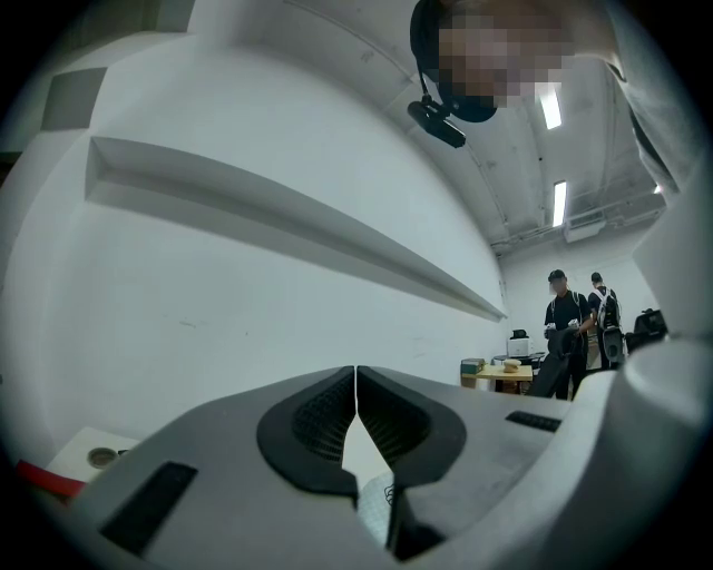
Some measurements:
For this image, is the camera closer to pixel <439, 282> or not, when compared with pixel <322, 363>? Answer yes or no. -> no
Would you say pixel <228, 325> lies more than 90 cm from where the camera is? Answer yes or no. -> no
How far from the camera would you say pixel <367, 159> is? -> roughly 77.8 cm
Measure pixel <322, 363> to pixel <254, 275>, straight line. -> roughly 38.3 cm
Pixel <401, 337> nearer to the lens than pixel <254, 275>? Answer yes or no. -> no
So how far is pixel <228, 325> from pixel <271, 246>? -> roughly 29.6 cm
